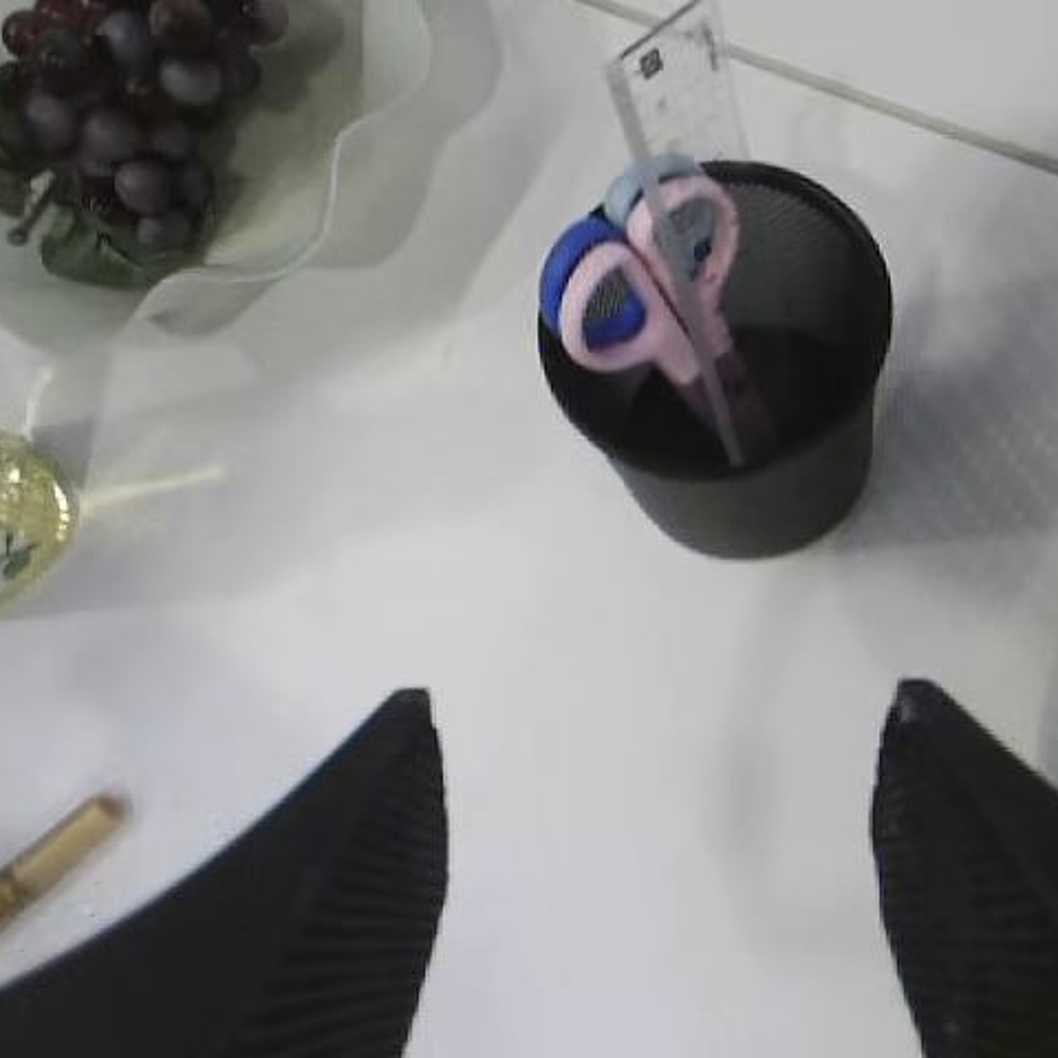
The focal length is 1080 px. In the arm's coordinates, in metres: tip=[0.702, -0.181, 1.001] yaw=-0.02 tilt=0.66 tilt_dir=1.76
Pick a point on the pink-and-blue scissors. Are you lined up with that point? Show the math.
Pink-and-blue scissors: pixel (618, 289)
Spot straight below the gripper: (750, 716)
Offset right in the image ≈ -0.023 m
Offset up in the image ≈ 0.098 m
Image right, in the arm's axes = (cos(yaw), sin(yaw)) = (cos(-0.02), sin(-0.02)) = (1.000, -0.020)
Image up, in the arm's axes = (-sin(yaw), cos(yaw)) = (0.020, 1.000)
Move = offset right * image right + offset up * image up = -0.023 * (1.000, -0.020) + 0.098 * (0.020, 1.000) = (-0.021, 0.098) m
Target = tip + move = (0.702, -0.181) + (-0.021, 0.098) = (0.681, -0.083) m
Distance to move = sqrt((-0.021)^2 + 0.098^2) = 0.100 m
Lined up (within 0.02 m)? 0.100 >= 0.02, so no
